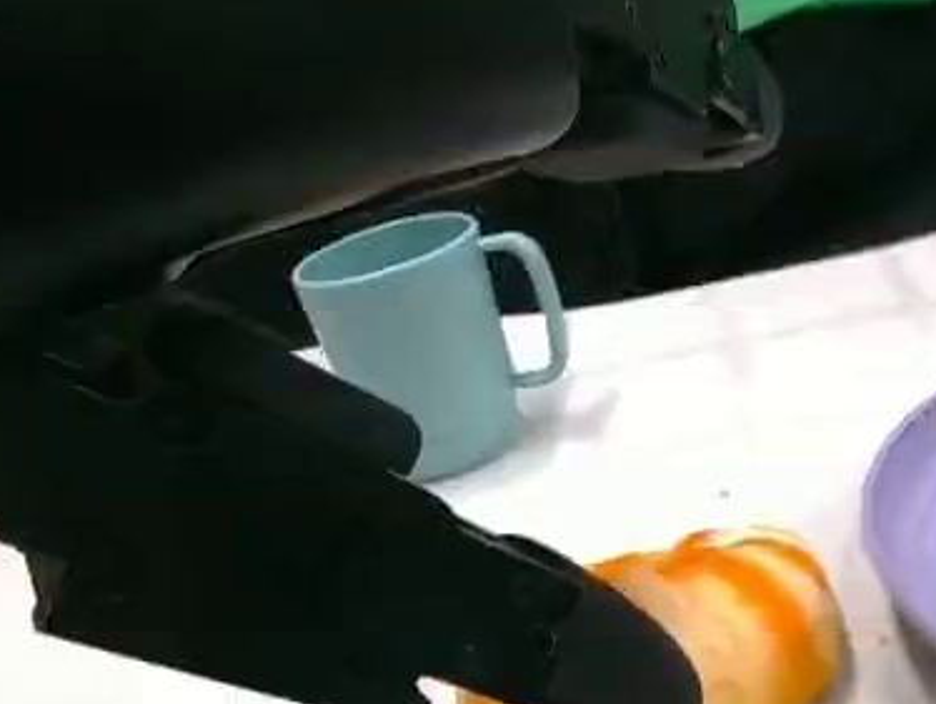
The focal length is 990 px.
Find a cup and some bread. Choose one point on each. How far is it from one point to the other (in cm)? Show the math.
Cup: at (396, 296), depth: about 37.7 cm
Bread: at (742, 597), depth: about 24.9 cm
Offset in the image plane: about 14.3 cm
Depth offset = 37.7 - 24.9 = 12.8 cm
Total distance = sqrt(offset in the image plane^2 + depth offset^2) = sqrt(14.3^2 + 12.8^2) = 19.2 cm
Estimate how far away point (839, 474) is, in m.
0.35
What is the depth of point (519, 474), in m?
0.40
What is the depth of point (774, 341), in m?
0.45
